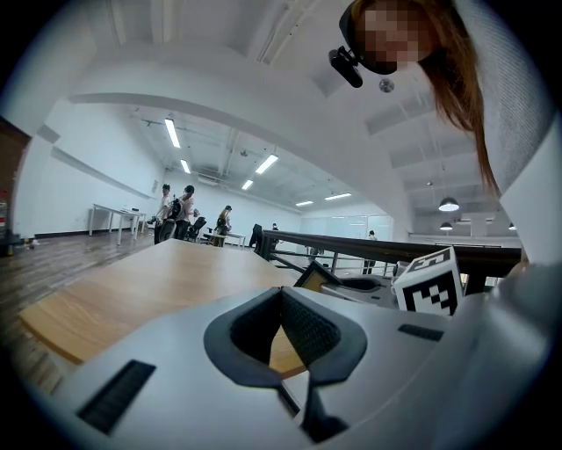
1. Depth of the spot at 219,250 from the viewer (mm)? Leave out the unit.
1151
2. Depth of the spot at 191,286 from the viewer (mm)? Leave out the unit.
388
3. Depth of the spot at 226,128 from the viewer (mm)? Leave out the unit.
3058
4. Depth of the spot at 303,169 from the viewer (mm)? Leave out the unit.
4776
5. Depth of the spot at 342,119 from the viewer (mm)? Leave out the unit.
2118
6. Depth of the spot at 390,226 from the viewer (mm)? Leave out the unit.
4280
